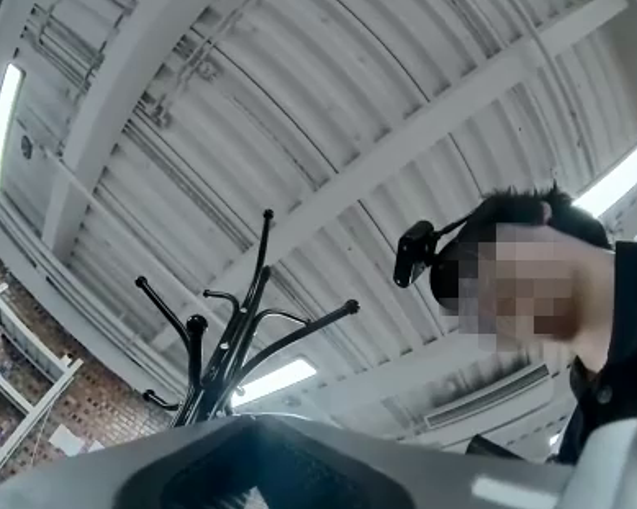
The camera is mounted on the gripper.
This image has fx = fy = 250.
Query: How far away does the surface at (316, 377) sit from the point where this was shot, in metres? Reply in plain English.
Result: About 2.52 m.
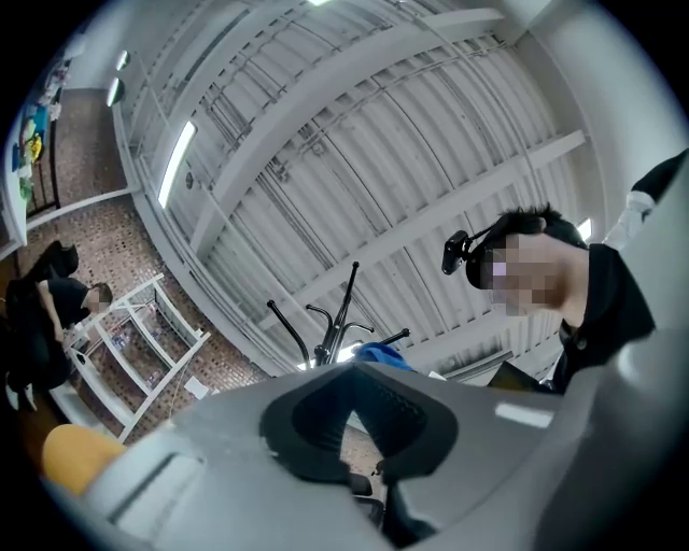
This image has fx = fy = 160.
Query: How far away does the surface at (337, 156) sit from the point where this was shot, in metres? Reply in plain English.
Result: About 1.41 m.
